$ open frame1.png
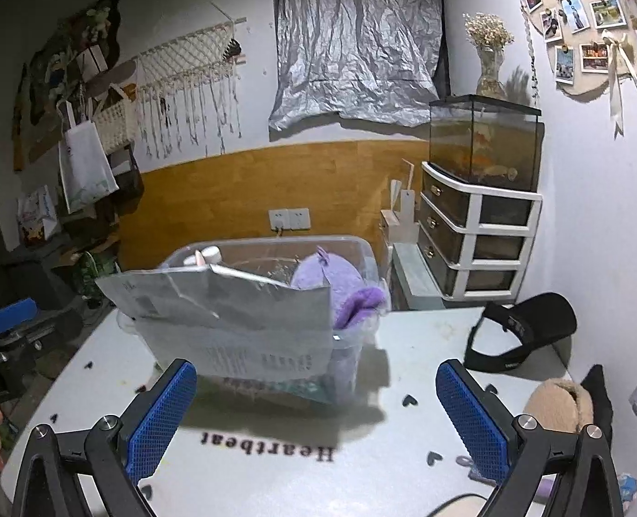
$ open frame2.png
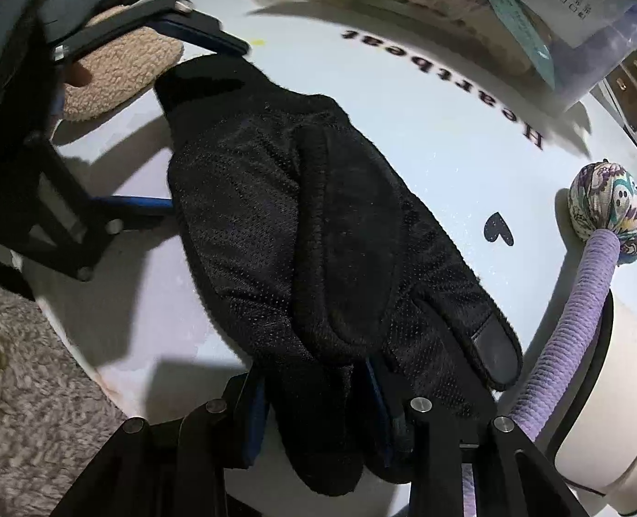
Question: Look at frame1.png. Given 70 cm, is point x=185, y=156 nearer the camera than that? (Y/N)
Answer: N

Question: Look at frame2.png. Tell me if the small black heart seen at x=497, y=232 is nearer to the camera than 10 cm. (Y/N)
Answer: N

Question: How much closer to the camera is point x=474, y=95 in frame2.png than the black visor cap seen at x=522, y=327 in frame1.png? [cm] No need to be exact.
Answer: 28 cm

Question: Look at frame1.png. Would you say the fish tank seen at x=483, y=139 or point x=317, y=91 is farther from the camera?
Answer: point x=317, y=91

